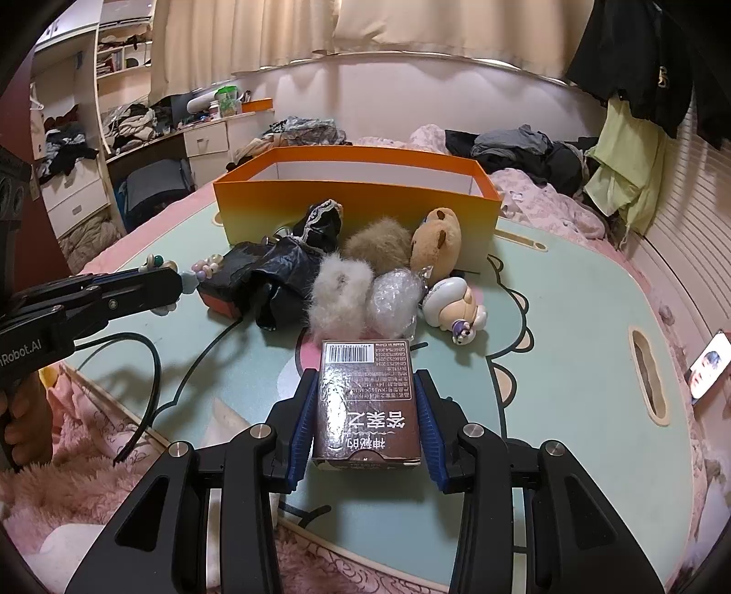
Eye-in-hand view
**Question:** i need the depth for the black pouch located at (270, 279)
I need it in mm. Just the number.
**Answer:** 155

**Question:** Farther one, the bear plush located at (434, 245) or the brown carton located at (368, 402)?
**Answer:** bear plush

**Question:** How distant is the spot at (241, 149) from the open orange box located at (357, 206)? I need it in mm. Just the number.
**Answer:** 1420

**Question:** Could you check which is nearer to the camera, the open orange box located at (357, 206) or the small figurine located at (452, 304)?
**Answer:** small figurine

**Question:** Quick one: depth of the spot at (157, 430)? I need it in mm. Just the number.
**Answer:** 114

